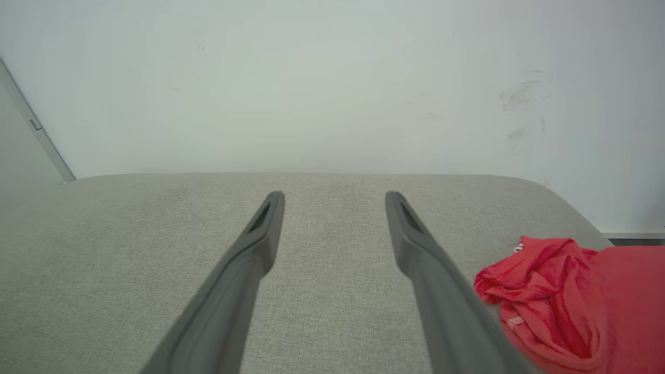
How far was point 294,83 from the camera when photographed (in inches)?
24.03

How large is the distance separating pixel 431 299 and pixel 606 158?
0.853 m

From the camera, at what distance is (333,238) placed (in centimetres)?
33.8

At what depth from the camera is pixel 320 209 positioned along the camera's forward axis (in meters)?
0.400

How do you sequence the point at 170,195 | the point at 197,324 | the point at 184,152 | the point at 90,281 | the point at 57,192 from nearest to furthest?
the point at 197,324, the point at 90,281, the point at 170,195, the point at 57,192, the point at 184,152

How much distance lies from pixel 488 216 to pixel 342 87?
16.44 inches

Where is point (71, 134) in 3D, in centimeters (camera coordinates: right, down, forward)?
(-83.9, -15.9, 77.9)

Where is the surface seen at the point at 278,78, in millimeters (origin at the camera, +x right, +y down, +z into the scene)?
(-127, -254, 609)

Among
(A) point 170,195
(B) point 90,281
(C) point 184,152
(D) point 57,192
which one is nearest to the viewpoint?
(B) point 90,281

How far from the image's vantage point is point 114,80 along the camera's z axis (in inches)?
26.20

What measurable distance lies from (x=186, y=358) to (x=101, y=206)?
56.9 centimetres

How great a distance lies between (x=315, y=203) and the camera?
0.415 m

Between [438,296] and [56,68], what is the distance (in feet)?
3.509

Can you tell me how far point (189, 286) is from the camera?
0.288 m

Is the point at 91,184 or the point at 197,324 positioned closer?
the point at 197,324

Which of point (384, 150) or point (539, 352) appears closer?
point (539, 352)

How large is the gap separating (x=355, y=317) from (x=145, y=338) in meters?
0.209

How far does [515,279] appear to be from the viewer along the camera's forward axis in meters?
0.243

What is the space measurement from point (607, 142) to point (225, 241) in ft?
2.839

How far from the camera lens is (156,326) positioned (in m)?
0.251

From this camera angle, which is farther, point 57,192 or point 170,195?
point 57,192

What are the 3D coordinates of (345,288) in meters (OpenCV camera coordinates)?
(0.015, 0.114, 0.274)

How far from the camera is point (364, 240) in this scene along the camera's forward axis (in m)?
0.332
